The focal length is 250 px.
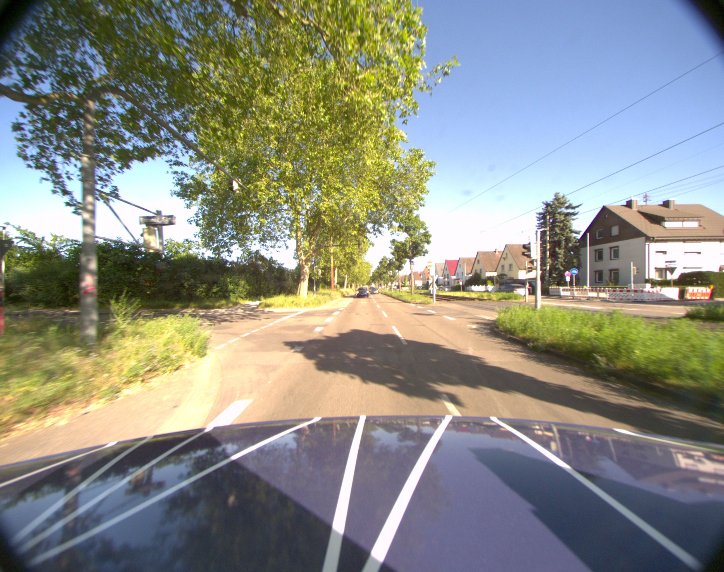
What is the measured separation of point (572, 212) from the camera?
34126mm

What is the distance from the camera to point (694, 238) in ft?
88.9

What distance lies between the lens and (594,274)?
33.8 metres

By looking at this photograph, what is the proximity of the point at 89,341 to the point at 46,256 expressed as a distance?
19.1 metres

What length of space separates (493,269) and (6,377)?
235 feet

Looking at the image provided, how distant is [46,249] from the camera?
15947 mm

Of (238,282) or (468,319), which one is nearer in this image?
(468,319)

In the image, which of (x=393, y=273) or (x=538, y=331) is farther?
(x=393, y=273)

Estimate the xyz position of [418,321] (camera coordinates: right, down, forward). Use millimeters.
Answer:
(2532, 1530, 11777)

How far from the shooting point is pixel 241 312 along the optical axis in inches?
608

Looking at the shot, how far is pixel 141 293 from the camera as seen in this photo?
16768mm

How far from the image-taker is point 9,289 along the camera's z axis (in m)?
14.7

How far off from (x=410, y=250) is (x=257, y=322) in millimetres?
21125

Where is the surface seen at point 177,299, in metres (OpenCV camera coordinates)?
(-12.53, 0.72, 17.11)

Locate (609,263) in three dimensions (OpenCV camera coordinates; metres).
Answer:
(30.72, -3.12, 31.70)

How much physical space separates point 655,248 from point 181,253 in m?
46.2

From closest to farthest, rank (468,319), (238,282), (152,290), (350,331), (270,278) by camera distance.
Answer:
(350,331)
(468,319)
(152,290)
(238,282)
(270,278)

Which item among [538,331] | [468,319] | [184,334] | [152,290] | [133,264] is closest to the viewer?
[184,334]

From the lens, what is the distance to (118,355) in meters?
4.42

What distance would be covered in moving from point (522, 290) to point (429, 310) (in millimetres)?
14330

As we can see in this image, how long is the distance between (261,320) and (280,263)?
2146cm

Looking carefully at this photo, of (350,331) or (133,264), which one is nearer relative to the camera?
(350,331)

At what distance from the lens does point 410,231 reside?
29101 mm
